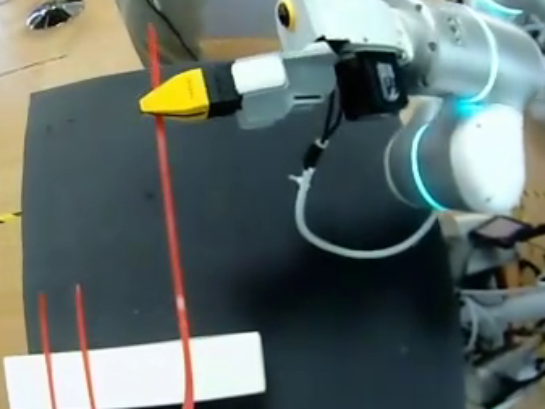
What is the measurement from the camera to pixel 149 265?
1.412 ft

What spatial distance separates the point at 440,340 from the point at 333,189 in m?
0.31

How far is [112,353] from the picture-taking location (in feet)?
0.93

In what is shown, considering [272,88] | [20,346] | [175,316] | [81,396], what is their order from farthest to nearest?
[20,346] > [175,316] > [81,396] > [272,88]

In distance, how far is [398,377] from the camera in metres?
0.46

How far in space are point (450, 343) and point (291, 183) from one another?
0.38 meters

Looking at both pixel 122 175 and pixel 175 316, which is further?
pixel 122 175

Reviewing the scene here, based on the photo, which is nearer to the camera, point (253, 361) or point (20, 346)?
point (253, 361)

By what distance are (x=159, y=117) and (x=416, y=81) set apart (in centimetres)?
20.4

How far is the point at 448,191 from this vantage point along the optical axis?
32.1 centimetres

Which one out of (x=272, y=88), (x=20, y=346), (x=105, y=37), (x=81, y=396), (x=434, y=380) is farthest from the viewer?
(x=105, y=37)

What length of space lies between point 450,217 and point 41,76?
197.0cm

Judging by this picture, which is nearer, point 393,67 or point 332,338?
point 393,67

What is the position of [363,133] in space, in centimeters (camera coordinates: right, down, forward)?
(16.8, -13.3, 60.7)

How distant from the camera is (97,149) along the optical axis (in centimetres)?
47.9

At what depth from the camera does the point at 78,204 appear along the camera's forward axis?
43.9cm

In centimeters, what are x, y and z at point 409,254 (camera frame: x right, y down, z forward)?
(23.2, 7.1, 53.8)

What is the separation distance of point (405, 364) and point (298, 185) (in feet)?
1.06

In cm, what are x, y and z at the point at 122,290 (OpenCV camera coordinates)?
(-19.7, 11.0, 40.9)

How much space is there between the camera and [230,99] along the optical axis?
208 mm

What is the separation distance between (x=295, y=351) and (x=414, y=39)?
1.291ft

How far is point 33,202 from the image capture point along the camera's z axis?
423 mm

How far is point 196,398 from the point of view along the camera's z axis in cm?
28.8
